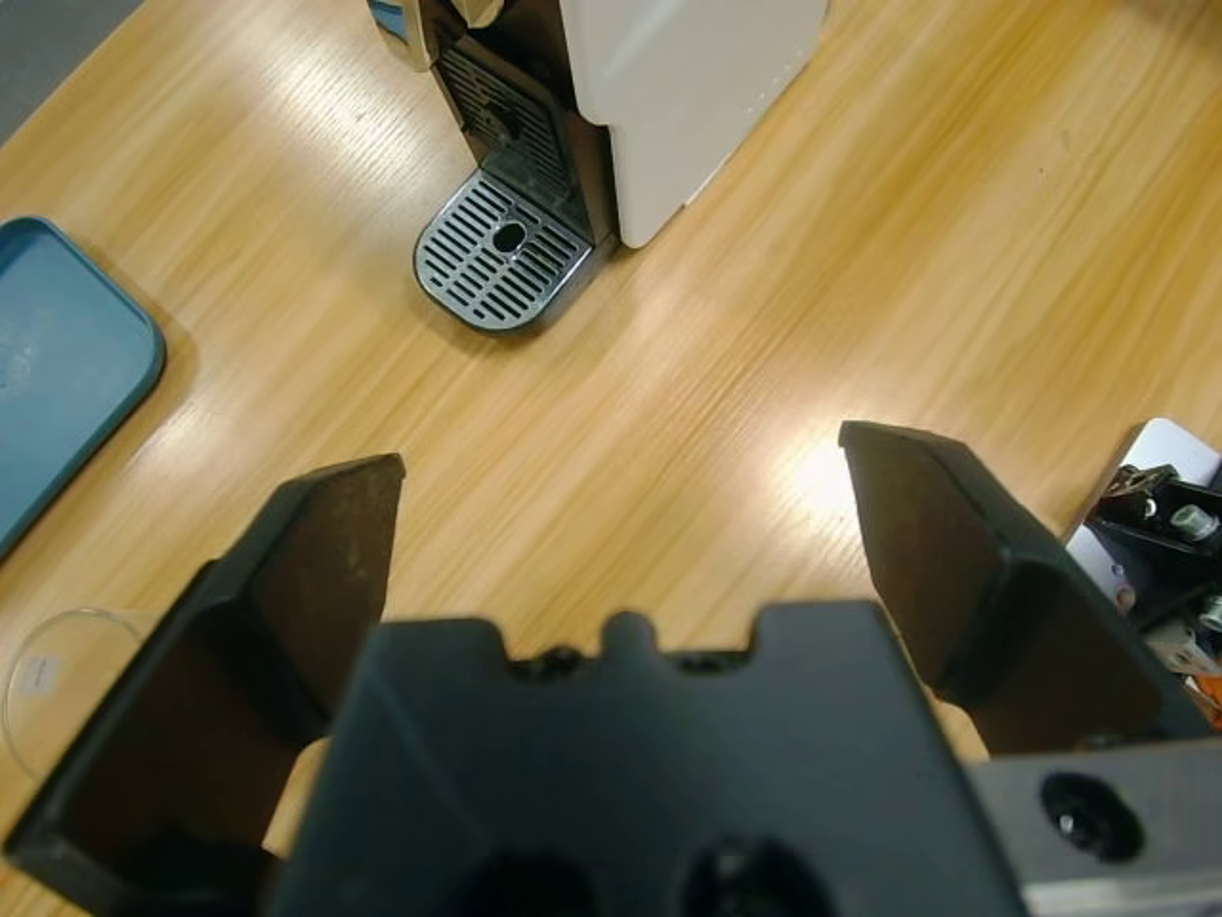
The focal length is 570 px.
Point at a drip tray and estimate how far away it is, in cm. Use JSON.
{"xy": [499, 262], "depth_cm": 30.4}
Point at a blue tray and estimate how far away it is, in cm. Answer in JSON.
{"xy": [83, 352], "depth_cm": 33.1}
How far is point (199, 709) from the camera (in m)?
0.069
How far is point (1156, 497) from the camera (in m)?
0.265
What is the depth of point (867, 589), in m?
0.289
